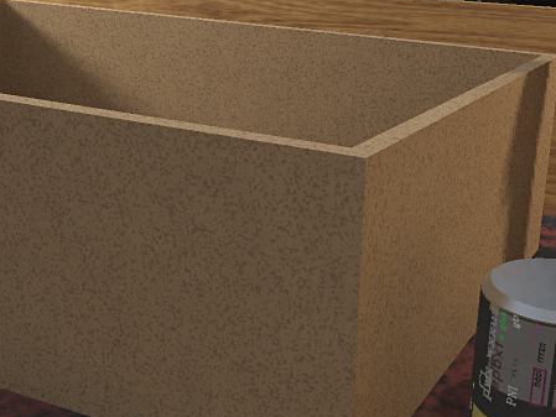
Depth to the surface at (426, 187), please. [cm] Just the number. 45.1
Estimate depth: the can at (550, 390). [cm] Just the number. 37.6
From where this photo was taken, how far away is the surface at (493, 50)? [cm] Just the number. 72.0
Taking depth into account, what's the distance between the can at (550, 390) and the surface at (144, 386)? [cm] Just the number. 21.0
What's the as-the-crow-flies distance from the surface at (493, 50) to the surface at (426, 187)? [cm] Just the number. 31.2
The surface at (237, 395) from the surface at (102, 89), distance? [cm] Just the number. 55.8
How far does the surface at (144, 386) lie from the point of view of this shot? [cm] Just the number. 47.0
